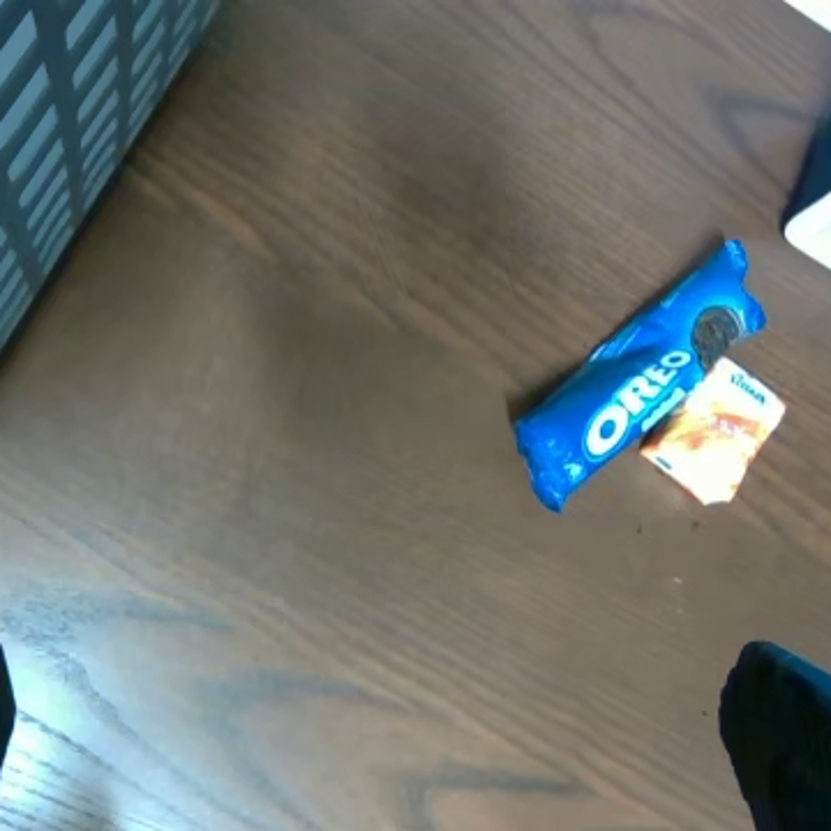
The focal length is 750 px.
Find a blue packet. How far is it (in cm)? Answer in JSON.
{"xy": [642, 370], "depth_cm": 41.1}
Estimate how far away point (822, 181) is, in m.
0.462
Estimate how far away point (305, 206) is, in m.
0.415
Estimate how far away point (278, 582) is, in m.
0.387
